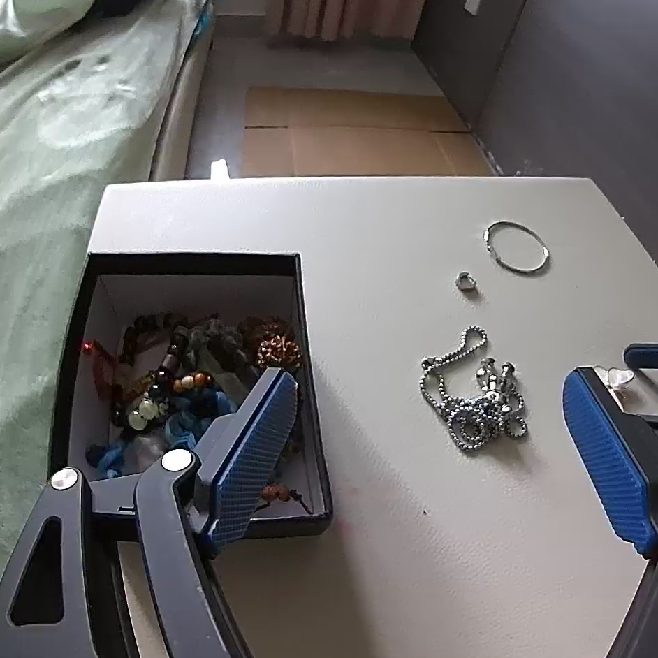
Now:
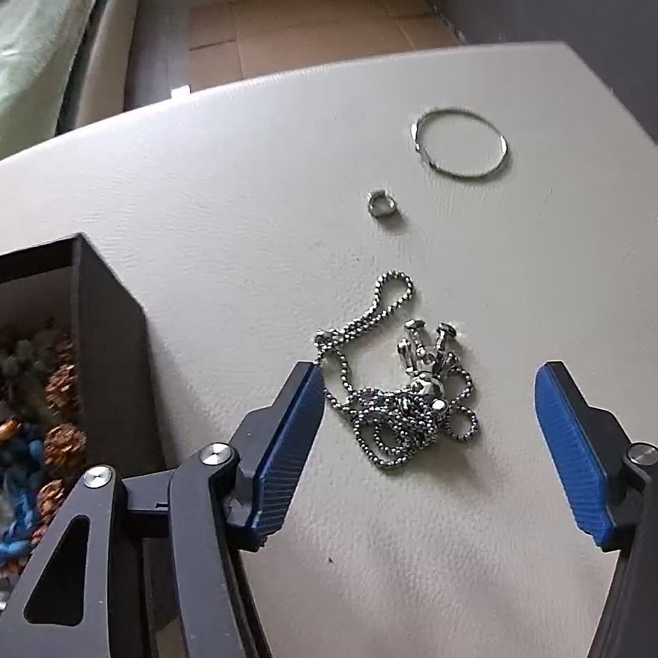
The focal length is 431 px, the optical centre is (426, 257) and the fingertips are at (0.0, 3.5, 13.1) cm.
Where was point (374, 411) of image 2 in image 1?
[461, 411]
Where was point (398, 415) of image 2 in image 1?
[478, 414]
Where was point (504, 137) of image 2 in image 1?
[546, 247]
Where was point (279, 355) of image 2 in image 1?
[394, 370]
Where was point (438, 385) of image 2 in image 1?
[504, 398]
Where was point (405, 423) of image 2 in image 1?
[483, 420]
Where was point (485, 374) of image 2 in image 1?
[531, 399]
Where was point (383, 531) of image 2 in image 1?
[463, 493]
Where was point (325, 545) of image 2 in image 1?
[422, 502]
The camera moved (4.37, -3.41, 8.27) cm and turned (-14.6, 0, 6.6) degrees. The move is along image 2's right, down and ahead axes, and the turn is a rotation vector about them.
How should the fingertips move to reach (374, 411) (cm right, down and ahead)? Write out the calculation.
Match in image 1: (461, 411)
Lens distortion: small
Corrected for the turn = (461, 411) rotated by (14.6, 0, -6.6) degrees = (470, 291)
Parallax in y = 291 − 411 = -120 px
Pixels from centre = 291 − 257 = 34 px
Depth = (focal length × move down − pixels from centre × move ahead) ÷ parallax = (431 × (-3.41) − 34 × 8.27) ÷ (-120) = (-1469.71 − 281.18) ÷ (-120) = -1750.89 ÷ (-120) = 14.6 cm
Right of the camera ≈ -1.9 cm
Down from the camera ≈ 5.5 cm
Offset = (right, down, depth) − fingertips = (-1.9, 5.5, 14.6) − (0.0, 3.5, 13.1) = (-1.9, 2.0, 1.5) cm
Between the fingers? no
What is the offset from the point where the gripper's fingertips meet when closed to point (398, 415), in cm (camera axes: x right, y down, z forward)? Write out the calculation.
Match in image 1: (478, 414)
Lens distortion: small
Corrected for the turn = (478, 414) rotated by (14.6, 0, -6.6) degrees = (486, 292)
Parallax in y = 292 − 415 = -123 px
Pixels from centre = 292 − 257 = 35 px
Depth = (focal length × move down − pixels from centre × move ahead) ÷ parallax = (431 × (-3.41) − 35 × 8.27) ÷ (-123) = (-1469.71 − 289.45) ÷ (-123) = -1759.16 ÷ (-123) = 14.3 cm
Right of the camera ≈ -1.0 cm
Down from the camera ≈ 5.5 cm
Offset = (right, down, depth) − fingertips = (-1.0, 5.5, 14.3) − (0.0, 3.5, 13.1) = (-1.0, 2.0, 1.2) cm
Between the fingers? no
